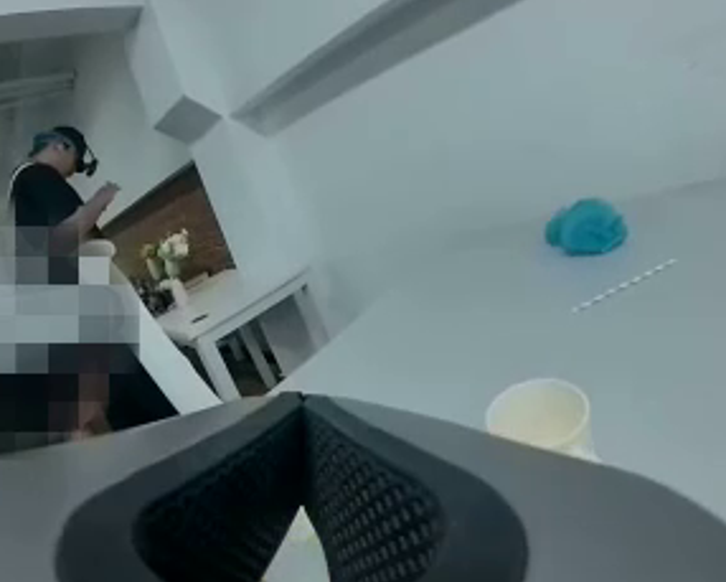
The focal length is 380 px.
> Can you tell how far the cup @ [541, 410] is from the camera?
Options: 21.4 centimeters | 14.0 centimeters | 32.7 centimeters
32.7 centimeters
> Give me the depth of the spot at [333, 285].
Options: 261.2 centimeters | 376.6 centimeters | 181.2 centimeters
181.2 centimeters
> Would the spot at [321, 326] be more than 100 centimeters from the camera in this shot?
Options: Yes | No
Yes
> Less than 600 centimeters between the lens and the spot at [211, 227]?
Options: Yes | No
Yes
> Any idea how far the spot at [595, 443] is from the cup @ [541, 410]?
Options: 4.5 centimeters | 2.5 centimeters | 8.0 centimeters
8.0 centimeters
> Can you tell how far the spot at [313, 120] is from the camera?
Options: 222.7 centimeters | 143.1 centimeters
143.1 centimeters
